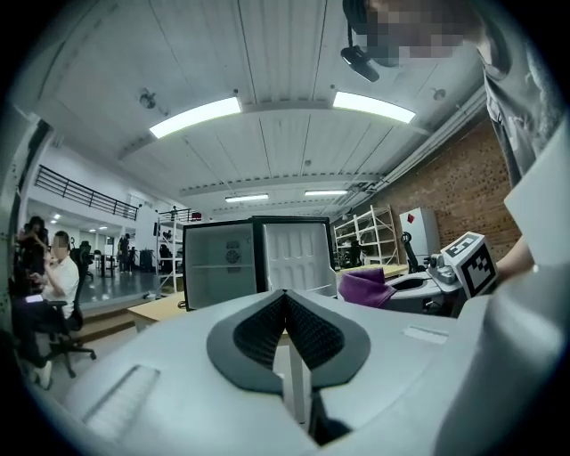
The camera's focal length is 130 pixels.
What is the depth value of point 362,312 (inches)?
roughly 2.6 inches
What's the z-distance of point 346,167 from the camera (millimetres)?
roughly 2852 millimetres
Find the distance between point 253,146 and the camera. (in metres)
roughly 2.064 metres
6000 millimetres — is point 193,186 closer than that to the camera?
yes
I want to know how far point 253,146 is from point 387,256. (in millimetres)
roughly 4072 millimetres
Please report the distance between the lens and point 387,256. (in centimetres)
roughly 304.1 centimetres
